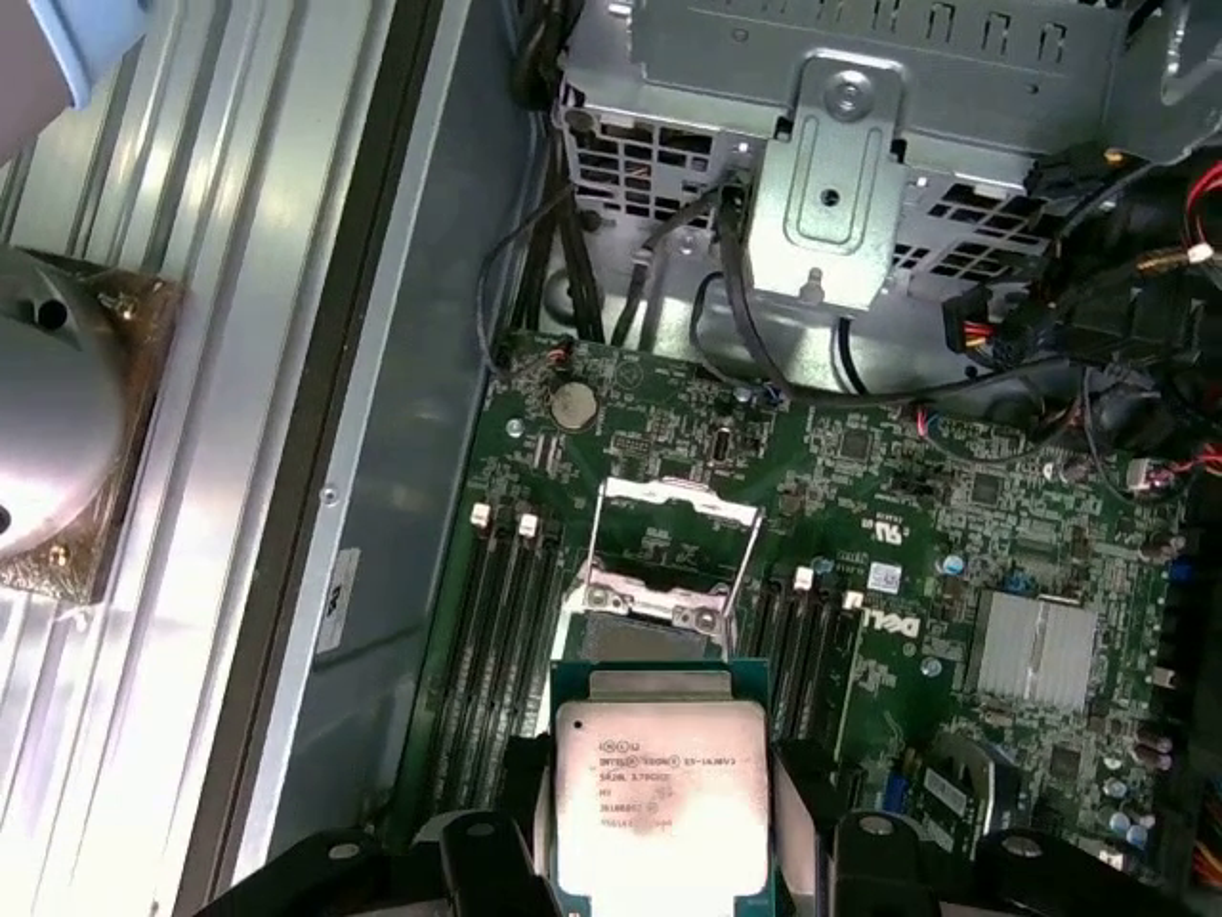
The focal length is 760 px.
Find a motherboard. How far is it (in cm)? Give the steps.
Pixel: (951, 616)
Endpoints: (444, 574), (1149, 699)
Apparent span = √((1149 - 444)² + (699 - 574)²) = 716 px
True span ≈ 30.3 cm
Depth = focal length × true span / apparent span = 760 × 30.3 / 716 = 32.2 cm
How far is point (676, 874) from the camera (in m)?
0.14
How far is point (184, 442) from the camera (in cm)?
36.0
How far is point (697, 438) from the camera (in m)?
0.33
